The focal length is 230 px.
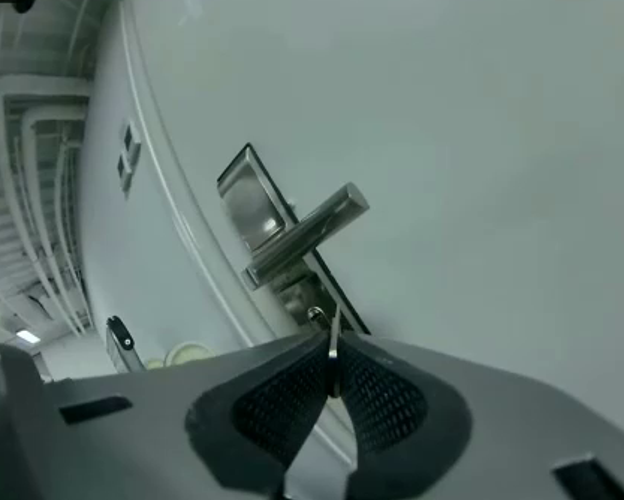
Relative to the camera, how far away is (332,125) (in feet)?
0.597

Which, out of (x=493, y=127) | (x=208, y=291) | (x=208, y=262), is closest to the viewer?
(x=493, y=127)

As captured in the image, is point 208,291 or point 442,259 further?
point 208,291

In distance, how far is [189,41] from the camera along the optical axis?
0.241 meters

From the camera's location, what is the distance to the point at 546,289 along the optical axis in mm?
133

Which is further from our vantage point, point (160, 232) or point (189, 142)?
point (160, 232)

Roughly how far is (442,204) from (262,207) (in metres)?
0.174

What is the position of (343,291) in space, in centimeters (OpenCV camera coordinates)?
(3.1, 4.2, 22.8)

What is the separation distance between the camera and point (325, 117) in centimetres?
18.3

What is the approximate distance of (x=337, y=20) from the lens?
146 millimetres

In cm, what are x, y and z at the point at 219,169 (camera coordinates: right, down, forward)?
(-11.9, -9.8, 26.8)

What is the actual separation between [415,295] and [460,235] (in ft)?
0.222

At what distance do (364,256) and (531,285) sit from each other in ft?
0.497

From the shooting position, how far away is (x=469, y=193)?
146 mm

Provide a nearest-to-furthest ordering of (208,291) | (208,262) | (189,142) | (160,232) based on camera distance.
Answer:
(189,142) → (208,262) → (208,291) → (160,232)

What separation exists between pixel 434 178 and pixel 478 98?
7.3 centimetres

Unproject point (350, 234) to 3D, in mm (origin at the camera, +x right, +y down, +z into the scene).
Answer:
(36, -14, 206)

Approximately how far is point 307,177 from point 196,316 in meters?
0.435

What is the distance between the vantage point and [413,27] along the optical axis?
12.0cm

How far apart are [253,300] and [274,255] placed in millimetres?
159

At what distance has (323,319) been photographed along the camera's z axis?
0.786 feet

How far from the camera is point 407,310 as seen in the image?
0.201 meters

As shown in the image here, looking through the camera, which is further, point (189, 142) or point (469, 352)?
point (189, 142)
